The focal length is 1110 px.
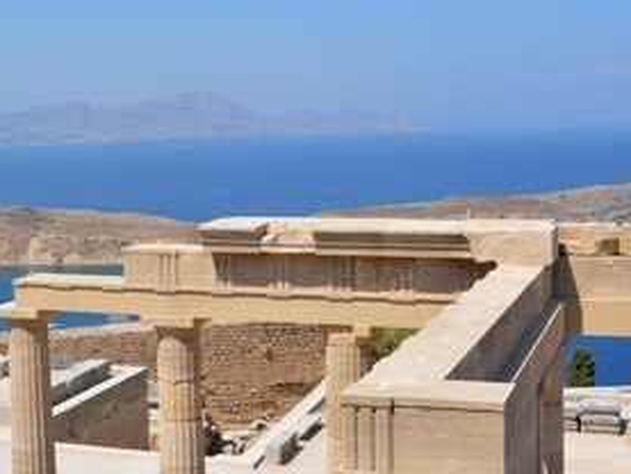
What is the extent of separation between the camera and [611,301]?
9.91 m

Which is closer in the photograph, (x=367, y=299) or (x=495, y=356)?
(x=495, y=356)

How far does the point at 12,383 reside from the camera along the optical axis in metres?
11.0

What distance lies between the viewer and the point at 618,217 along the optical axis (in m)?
82.5

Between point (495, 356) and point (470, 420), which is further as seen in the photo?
point (495, 356)

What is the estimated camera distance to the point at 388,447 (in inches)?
216

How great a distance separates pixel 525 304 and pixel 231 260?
9.65 ft

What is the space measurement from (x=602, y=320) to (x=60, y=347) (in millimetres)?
18420

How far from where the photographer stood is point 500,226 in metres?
9.85

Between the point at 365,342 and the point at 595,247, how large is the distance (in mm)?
2218

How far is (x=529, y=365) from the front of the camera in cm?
818

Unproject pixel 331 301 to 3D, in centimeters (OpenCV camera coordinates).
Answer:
(13, 59, 1026)

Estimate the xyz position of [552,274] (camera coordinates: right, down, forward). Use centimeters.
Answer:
(205, 31, 999)

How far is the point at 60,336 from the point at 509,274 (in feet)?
62.0

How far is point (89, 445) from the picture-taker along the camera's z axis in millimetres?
18654

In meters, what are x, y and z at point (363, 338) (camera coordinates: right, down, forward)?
(0.42, 0.92, 10.35)

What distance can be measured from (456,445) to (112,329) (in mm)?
22139

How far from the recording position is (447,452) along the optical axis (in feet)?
17.8

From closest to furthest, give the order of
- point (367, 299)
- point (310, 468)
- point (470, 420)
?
point (470, 420) → point (367, 299) → point (310, 468)

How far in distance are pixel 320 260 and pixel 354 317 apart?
1.96ft

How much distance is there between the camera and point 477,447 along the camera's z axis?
542 centimetres

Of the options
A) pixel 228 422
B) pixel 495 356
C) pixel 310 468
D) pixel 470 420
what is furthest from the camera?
pixel 228 422
